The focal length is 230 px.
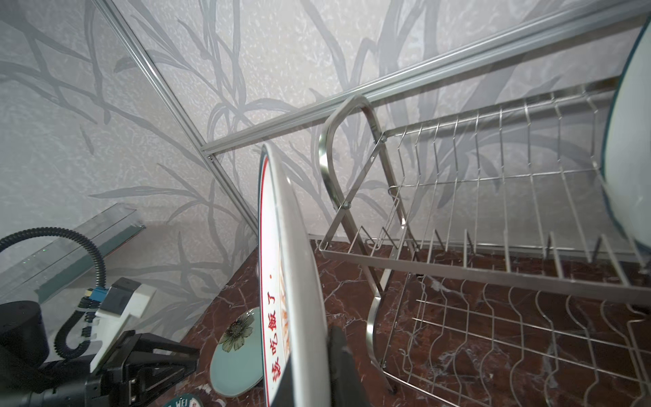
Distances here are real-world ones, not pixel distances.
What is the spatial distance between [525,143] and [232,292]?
2.759 feet

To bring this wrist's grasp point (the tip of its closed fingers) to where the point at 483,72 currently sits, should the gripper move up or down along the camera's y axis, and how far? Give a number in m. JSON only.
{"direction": "up", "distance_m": 0.249}

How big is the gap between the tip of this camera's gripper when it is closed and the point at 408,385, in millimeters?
406

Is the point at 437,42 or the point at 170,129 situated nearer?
the point at 437,42

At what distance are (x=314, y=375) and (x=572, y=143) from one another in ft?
1.749

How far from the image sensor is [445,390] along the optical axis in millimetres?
367

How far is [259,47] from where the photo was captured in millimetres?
523

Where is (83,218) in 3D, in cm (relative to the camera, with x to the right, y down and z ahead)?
(-61.9, 3.4, 60.3)

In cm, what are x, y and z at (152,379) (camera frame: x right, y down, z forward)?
(-21.9, 21.4, 30.1)

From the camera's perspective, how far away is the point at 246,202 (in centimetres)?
95.0

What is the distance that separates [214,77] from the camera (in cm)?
63.5

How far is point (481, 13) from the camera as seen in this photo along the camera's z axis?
1.076 ft

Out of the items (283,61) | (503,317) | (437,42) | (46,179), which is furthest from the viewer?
(46,179)

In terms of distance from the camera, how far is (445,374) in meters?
0.380

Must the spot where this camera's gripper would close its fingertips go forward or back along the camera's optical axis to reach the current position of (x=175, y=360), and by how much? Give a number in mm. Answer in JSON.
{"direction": "forward", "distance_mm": 210}

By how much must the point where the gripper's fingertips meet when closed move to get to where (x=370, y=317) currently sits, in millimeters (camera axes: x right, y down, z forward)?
(79, 110, 253)

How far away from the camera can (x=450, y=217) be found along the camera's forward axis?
54.7 cm

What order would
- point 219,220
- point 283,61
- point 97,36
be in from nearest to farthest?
1. point 283,61
2. point 97,36
3. point 219,220

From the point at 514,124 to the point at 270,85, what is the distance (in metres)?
0.511

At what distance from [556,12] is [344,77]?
0.310m

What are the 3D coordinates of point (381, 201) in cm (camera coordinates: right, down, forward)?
(17.3, -0.8, 62.4)

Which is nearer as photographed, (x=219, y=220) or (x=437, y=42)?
(x=437, y=42)

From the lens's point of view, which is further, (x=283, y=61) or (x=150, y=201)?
(x=150, y=201)

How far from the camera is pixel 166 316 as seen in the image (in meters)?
0.747

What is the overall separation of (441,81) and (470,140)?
119 millimetres

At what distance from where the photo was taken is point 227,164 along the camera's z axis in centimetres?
84.9

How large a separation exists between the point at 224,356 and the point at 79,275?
37.9cm
